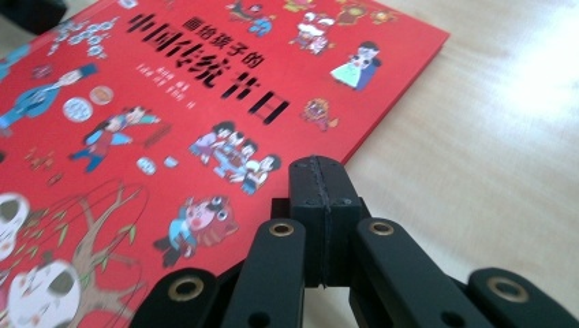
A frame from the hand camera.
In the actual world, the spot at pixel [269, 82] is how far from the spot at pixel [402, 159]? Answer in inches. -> 3.2in
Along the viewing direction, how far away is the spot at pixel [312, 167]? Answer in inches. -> 3.9in
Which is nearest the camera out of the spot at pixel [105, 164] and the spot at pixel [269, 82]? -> the spot at pixel [105, 164]
